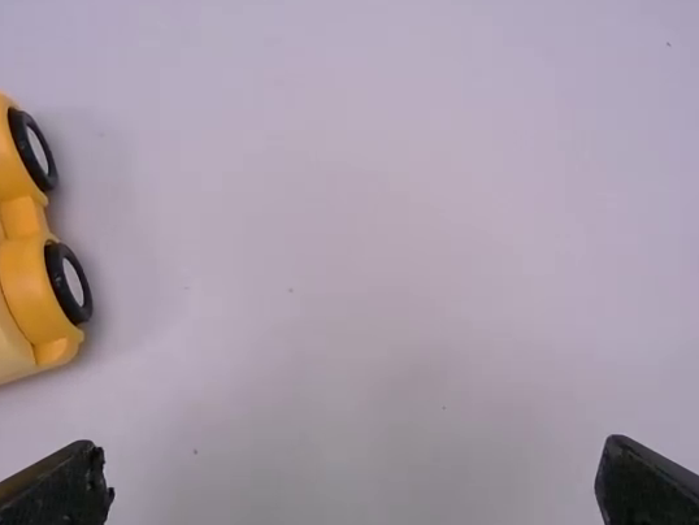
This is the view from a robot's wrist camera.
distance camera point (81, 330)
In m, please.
Approximately 0.152 m
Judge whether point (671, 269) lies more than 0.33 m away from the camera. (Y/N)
N
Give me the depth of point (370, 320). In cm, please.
Approximately 18.5 cm
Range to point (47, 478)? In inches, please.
Approximately 3.0 in
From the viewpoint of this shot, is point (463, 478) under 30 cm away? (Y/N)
Y
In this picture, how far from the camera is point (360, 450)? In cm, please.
Approximately 17.2 cm
